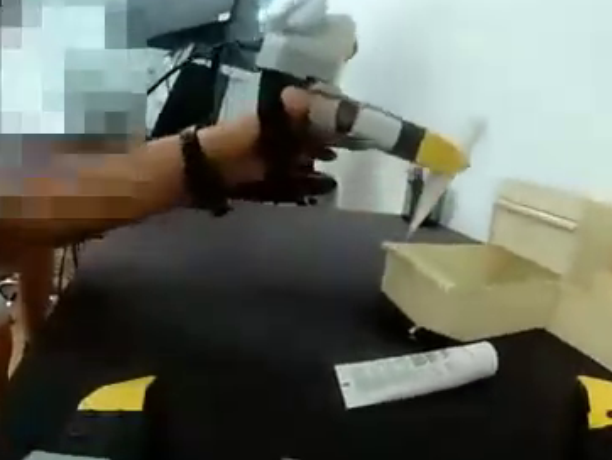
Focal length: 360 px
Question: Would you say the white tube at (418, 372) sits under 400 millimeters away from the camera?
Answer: yes

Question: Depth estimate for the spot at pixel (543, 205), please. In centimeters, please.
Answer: 32.2 centimeters

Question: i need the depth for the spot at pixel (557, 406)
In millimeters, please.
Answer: 188 millimeters

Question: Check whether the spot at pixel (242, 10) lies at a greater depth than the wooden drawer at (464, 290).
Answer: yes

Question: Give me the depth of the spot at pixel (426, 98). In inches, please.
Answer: 35.9 inches

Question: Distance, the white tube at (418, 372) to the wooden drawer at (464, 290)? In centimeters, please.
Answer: 8.8 centimeters

